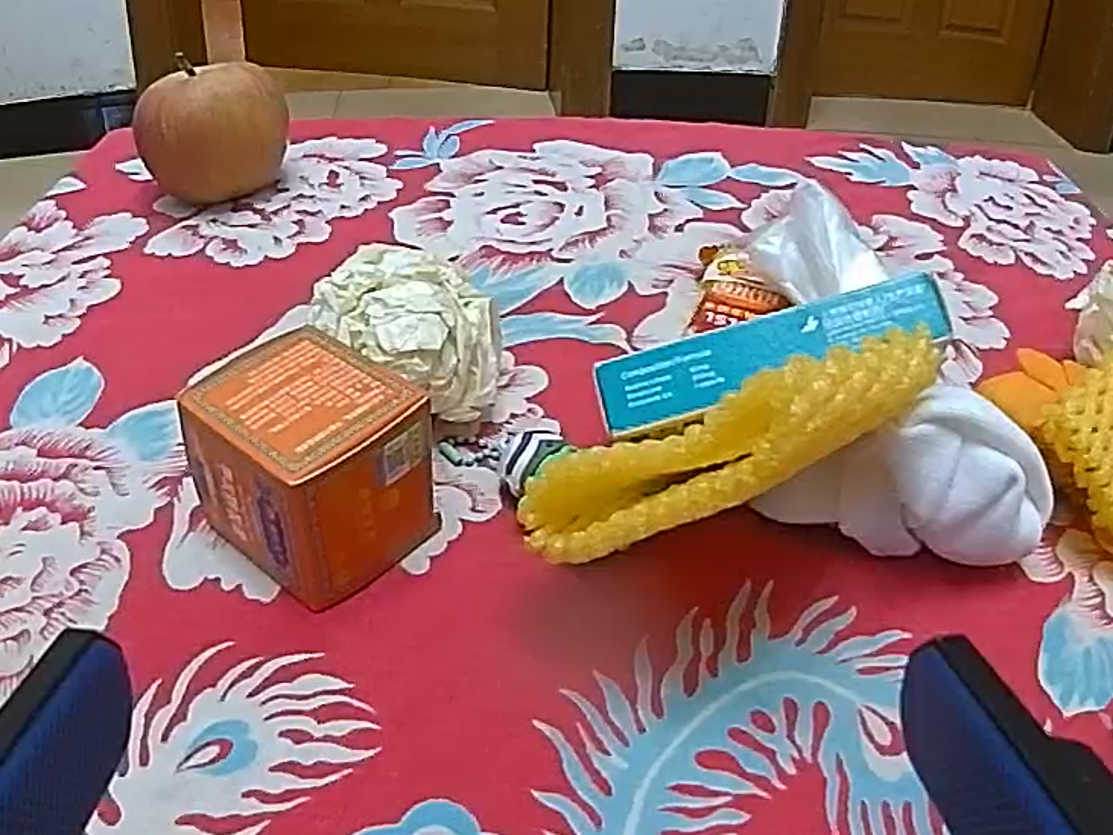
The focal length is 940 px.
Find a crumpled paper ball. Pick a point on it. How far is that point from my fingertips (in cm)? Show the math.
Where the fingertips would meet: at (520, 616), depth ≈ 13.1 cm
Crumpled paper ball: at (415, 329), depth ≈ 25.3 cm
Ahead = object depth - fingertip depth = 25.3 - 13.1 = 12.2 cm
Right of the fingertips ≈ -2.8 cm
Down from the fingertips ≈ -4.6 cm
Straight-line distance = √(ahead² + right² + down²) = √(12.2² + (-2.8)² + (-4.6)²) = 13.3 cm
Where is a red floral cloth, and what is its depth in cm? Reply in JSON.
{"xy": [532, 811], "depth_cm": 18.0}
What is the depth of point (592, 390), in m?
0.30
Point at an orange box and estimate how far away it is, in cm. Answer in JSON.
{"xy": [307, 463], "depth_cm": 20.3}
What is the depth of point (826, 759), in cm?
18.9
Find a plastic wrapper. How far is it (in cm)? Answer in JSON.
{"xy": [815, 256], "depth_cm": 28.0}
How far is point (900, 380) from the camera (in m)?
0.18
